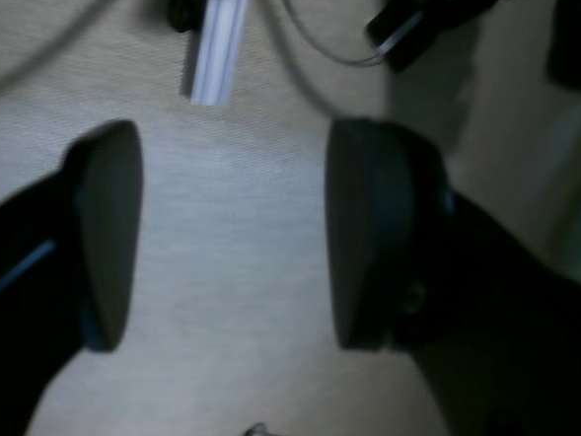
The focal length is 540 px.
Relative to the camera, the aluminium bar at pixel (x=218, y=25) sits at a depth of 19.3 cm.
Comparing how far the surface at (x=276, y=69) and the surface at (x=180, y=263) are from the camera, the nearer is the surface at (x=276, y=69).
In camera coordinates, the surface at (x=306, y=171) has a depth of 24.9 cm.
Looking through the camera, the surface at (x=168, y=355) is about 28.5 cm away.
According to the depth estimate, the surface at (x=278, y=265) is 27.6 cm from the camera.
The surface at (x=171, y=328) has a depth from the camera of 27.6 cm.
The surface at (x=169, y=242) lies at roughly 24.5 cm from the camera.
